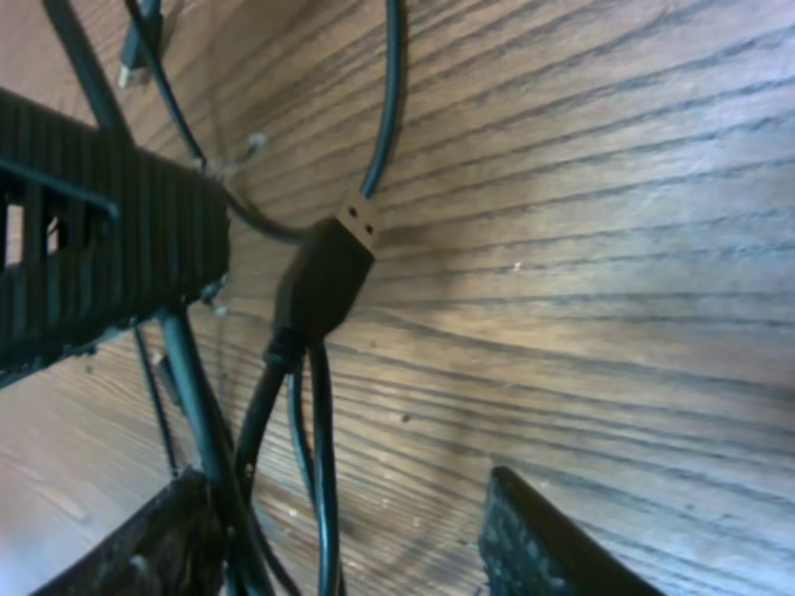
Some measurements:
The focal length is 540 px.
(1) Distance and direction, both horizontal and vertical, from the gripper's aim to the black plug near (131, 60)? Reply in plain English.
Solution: The offset is 10.5 cm to the left and 6.8 cm up.
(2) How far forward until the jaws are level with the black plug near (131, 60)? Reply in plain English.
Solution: Something like 19.0 cm.
